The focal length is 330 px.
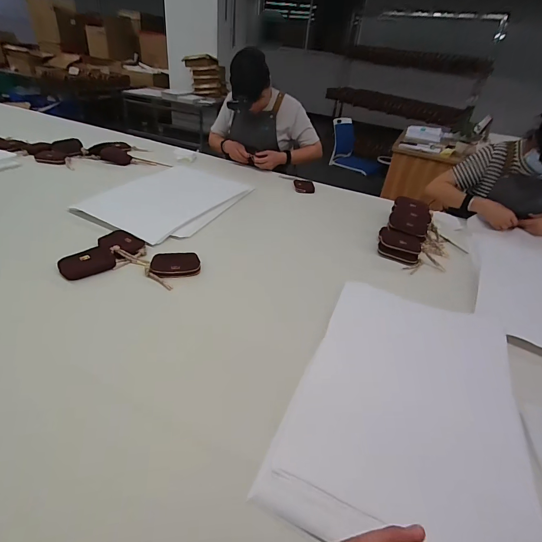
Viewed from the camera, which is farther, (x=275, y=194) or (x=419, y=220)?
(x=275, y=194)

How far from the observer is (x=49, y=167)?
124.8 cm

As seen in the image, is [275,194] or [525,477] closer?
[525,477]

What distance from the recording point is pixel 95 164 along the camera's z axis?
4.326 ft

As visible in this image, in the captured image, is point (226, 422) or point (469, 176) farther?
point (469, 176)

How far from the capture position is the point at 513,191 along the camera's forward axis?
1.302 m

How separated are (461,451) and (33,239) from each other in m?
1.303

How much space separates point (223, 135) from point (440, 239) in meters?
1.160

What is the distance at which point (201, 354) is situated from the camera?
665 mm

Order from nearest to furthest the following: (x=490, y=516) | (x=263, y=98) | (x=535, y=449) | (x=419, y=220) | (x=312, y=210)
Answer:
1. (x=490, y=516)
2. (x=535, y=449)
3. (x=419, y=220)
4. (x=312, y=210)
5. (x=263, y=98)

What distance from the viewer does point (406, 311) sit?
71.6 centimetres

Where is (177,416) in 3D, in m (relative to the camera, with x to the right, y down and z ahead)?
(-0.172, 0.269, 0.604)

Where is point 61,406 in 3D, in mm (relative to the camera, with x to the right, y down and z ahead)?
(-345, 224, 539)

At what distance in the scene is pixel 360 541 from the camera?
235 millimetres

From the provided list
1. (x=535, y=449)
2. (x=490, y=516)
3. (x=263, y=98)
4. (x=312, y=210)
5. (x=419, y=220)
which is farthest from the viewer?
(x=263, y=98)

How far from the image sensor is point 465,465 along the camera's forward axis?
0.498 m

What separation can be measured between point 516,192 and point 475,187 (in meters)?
0.155

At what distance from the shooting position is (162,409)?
598mm

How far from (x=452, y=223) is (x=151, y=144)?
1357 millimetres

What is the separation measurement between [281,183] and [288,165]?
0.390 m

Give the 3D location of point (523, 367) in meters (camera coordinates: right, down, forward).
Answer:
(0.493, 0.188, 0.638)

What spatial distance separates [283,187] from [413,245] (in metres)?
0.621

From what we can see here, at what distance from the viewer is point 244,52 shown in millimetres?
1390
